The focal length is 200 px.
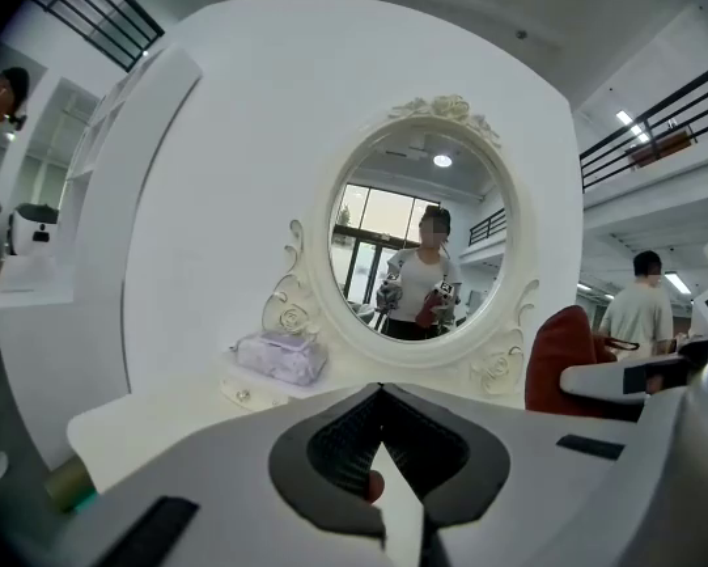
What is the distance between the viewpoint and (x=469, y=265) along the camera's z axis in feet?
1.41

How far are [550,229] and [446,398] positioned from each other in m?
0.59

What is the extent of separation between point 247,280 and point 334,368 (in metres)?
0.31

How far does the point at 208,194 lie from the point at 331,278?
48.3 cm

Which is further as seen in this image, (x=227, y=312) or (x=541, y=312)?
(x=227, y=312)

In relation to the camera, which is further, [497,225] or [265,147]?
[265,147]

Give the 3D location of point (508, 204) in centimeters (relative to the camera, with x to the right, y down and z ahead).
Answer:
(38.5, -20.4, 39.3)

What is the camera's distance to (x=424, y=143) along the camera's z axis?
1.422 ft

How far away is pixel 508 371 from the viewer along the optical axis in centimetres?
36.7

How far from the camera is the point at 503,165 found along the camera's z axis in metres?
0.37

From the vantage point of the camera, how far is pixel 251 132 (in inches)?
19.60

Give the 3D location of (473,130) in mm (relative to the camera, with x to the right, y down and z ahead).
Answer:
(291, -397, 375)

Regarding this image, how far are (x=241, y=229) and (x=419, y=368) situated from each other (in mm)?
566

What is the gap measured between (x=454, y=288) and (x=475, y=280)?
57mm

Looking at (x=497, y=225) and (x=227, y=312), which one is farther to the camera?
(x=227, y=312)

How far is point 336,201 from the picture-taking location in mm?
455

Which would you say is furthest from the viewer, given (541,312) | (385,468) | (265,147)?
(265,147)

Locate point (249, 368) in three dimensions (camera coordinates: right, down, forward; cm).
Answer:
(-20.8, 16.4, 35.3)

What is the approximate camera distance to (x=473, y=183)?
1.387 feet

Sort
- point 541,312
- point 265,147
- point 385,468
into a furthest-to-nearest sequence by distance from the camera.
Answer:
point 265,147
point 541,312
point 385,468

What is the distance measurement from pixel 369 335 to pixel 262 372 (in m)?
0.24

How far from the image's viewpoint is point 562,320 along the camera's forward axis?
0.12 meters

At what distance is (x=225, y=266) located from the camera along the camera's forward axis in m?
0.50
